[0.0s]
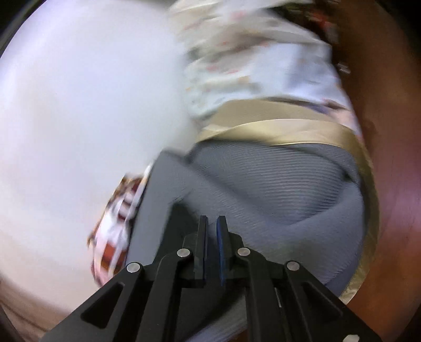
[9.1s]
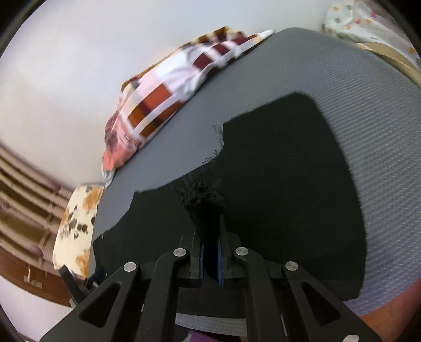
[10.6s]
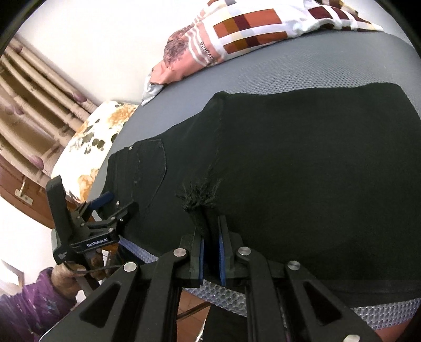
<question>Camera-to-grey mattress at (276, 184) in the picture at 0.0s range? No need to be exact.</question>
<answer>Roughly 22 cm.</answer>
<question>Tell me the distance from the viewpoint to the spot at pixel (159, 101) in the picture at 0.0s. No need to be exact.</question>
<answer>Roughly 62 cm.</answer>
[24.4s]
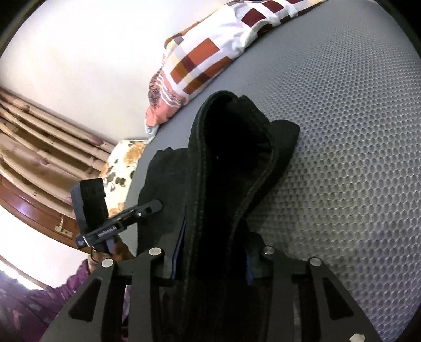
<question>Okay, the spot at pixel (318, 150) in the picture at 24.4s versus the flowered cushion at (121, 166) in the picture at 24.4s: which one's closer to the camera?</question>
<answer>The spot at pixel (318, 150) in the picture at 24.4s.</answer>
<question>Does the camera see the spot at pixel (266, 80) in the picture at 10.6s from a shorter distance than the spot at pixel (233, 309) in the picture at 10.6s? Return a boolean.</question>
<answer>False</answer>
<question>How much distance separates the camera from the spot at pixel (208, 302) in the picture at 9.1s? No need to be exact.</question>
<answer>Roughly 13 cm.</answer>
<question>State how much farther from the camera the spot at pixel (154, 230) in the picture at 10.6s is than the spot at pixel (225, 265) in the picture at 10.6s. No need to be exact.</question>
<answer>Roughly 11 cm.</answer>
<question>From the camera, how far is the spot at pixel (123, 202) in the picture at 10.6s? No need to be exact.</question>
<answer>Roughly 26 cm.</answer>
